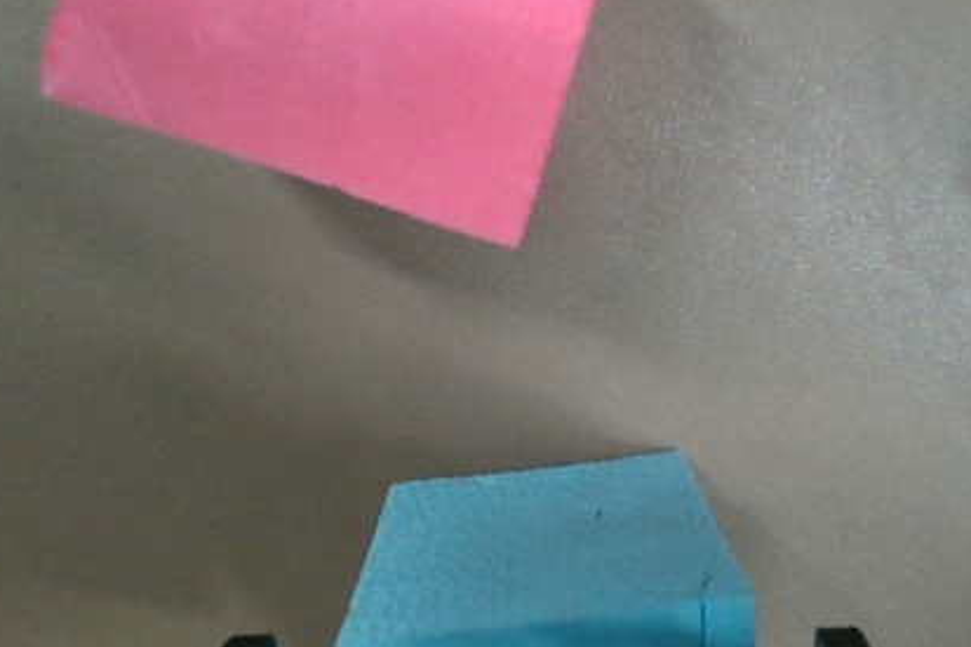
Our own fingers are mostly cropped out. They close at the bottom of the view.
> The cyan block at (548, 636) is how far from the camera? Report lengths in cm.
approximately 12.7 cm
